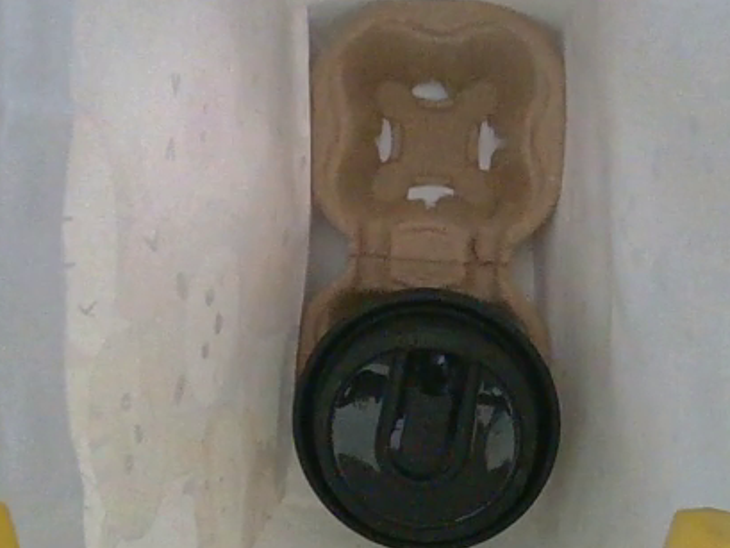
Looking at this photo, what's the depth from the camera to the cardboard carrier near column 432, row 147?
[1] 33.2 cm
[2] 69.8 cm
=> 1
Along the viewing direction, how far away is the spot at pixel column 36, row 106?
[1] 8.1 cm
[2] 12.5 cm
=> 2
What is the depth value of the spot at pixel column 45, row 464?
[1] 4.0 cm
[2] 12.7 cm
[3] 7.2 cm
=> 2
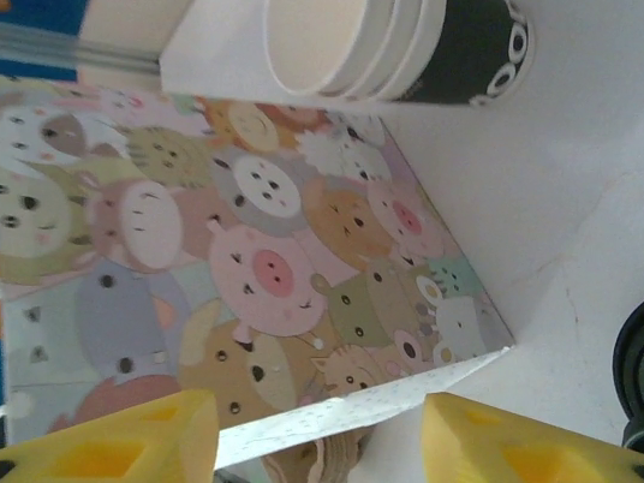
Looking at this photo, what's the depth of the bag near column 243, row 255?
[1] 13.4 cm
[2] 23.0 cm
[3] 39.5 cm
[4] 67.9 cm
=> 2
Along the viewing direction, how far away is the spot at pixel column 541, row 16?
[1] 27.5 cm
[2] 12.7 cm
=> 1
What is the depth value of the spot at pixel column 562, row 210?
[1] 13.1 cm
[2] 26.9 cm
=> 2
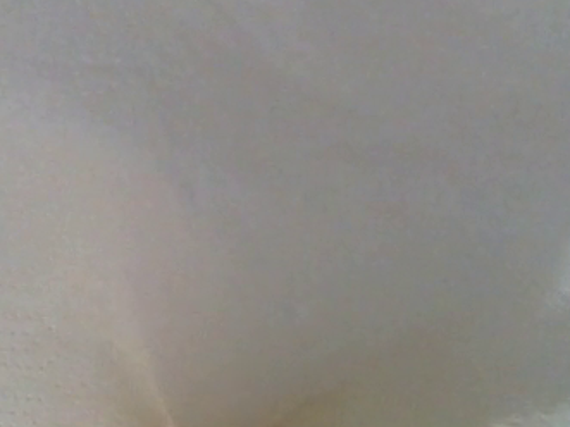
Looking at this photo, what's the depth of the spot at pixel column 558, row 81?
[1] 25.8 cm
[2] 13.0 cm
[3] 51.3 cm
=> 2
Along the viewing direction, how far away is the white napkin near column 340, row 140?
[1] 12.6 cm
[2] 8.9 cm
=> 1
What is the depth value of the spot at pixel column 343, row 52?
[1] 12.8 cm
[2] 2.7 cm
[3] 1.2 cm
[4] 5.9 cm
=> 1
